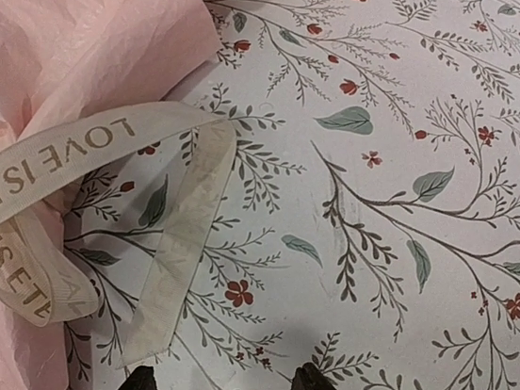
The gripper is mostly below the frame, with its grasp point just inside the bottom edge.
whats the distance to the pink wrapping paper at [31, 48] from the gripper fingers 18.0 cm
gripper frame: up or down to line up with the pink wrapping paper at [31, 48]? up
